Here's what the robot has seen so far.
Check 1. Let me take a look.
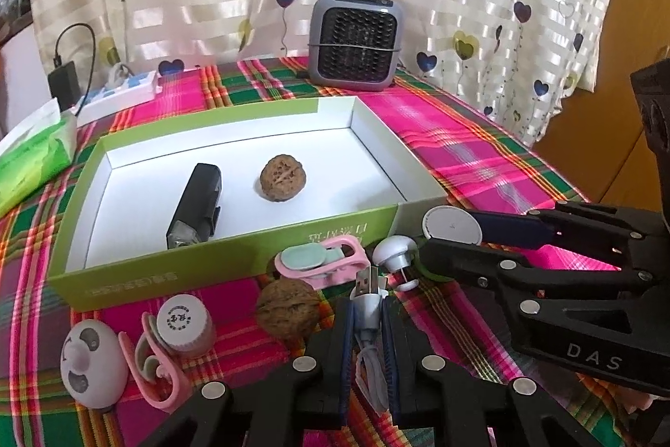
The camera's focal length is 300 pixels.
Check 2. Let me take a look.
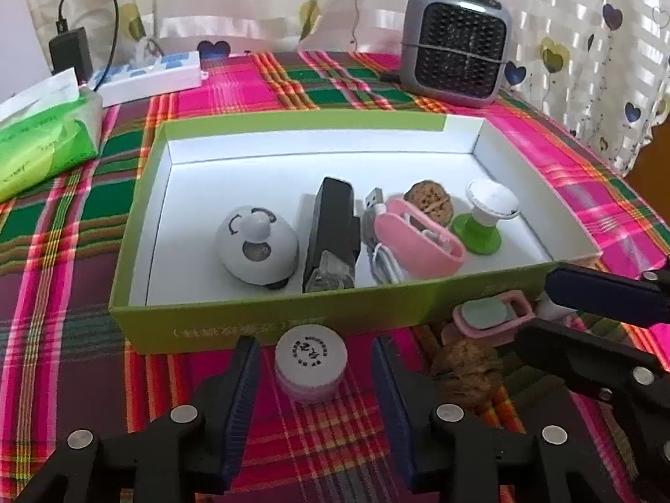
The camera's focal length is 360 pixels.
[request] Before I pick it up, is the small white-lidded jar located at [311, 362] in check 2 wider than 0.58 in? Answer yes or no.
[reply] yes
